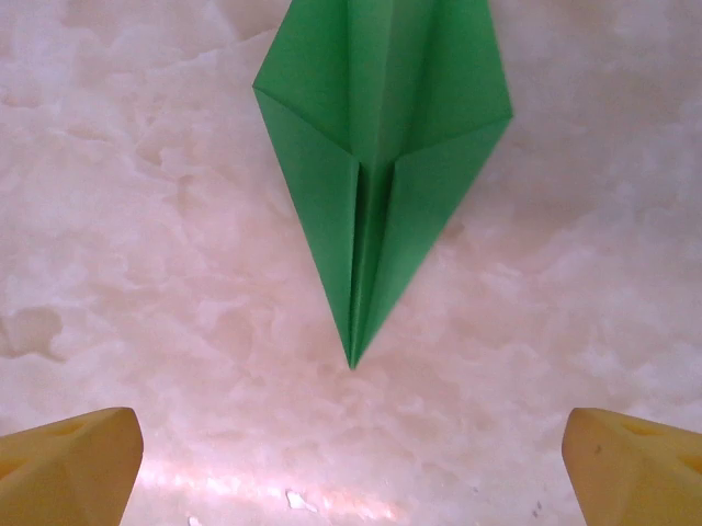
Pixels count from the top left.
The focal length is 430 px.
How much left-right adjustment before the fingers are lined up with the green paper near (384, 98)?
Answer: 0.014 m right
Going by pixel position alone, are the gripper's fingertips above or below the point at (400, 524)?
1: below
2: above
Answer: 2
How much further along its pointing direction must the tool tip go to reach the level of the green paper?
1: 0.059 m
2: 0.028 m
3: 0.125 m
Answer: 3
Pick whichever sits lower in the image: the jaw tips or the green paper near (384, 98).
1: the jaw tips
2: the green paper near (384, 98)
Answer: 1
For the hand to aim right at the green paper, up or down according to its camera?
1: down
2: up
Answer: 2
